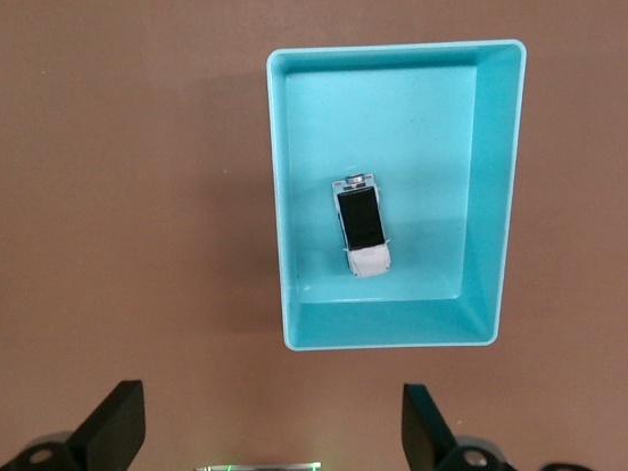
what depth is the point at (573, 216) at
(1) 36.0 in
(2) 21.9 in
2

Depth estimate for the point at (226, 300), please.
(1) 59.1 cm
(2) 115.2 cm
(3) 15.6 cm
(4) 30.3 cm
1

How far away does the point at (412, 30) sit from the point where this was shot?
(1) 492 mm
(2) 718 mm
1

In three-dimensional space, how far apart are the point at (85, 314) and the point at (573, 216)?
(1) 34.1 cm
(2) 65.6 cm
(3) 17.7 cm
2

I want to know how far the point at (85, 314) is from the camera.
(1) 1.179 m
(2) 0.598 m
2

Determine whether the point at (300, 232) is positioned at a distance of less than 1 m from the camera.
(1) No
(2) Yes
2

